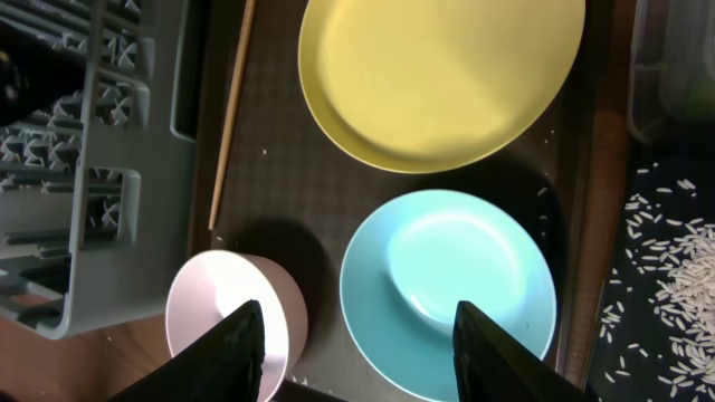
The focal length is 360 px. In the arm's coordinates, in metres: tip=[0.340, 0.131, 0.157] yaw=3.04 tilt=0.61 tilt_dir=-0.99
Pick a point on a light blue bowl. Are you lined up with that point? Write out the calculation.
Light blue bowl: pixel (440, 251)
Where the gripper would land if lowered vertically: (452, 260)
Error right in the picture: about -0.009 m
Error up in the picture: about 0.005 m
Picture right, in the arm's axes = (cos(yaw), sin(yaw)) = (cos(3.04), sin(3.04)) = (-0.995, 0.101)
Picture up, in the arm's axes = (-sin(yaw), cos(yaw)) = (-0.101, -0.995)
Move = error right * picture right + error up * picture up = -0.009 * (-0.995, 0.101) + 0.005 * (-0.101, -0.995) = (0.008, -0.006) m
New position = tip + move = (0.340, 0.131) + (0.008, -0.006) = (0.348, 0.125) m
Distance to move = sqrt(0.008^2 + (-0.006)^2) = 0.010 m
Lined up (within 0.02 m)? 0.010 < 0.02, so yes
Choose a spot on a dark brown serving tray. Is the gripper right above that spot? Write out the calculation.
Dark brown serving tray: pixel (304, 193)
Where the gripper would land if lowered vertically: (452, 260)
Error right in the picture: about -0.116 m
Error up in the picture: about 0.046 m
Picture right, in the arm's axes = (cos(yaw), sin(yaw)) = (cos(3.04), sin(3.04)) = (-0.995, 0.101)
Picture up, in the arm's axes = (-sin(yaw), cos(yaw)) = (-0.101, -0.995)
Move = error right * picture right + error up * picture up = -0.116 * (-0.995, 0.101) + 0.046 * (-0.101, -0.995) = (0.111, -0.057) m
New position = tip + move = (0.340, 0.131) + (0.111, -0.057) = (0.451, 0.074) m
Distance to move = sqrt(0.111^2 + (-0.057)^2) = 0.125 m
Lined up (within 0.02 m)? 0.125 >= 0.02, so no
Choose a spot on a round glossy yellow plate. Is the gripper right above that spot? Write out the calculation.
Round glossy yellow plate: pixel (432, 74)
Where the gripper would land if lowered vertically: (452, 260)
Error right in the picture: about -0.013 m
Error up in the picture: about 0.126 m
Picture right, in the arm's axes = (cos(yaw), sin(yaw)) = (cos(3.04), sin(3.04)) = (-0.995, 0.101)
Picture up, in the arm's axes = (-sin(yaw), cos(yaw)) = (-0.101, -0.995)
Move = error right * picture right + error up * picture up = -0.013 * (-0.995, 0.101) + 0.126 * (-0.101, -0.995) = (0.000, -0.127) m
New position = tip + move = (0.340, 0.131) + (0.000, -0.127) = (0.340, 0.004) m
Distance to move = sqrt(0.000^2 + (-0.127)^2) = 0.127 m
Lined up (within 0.02 m)? 0.127 >= 0.02, so no
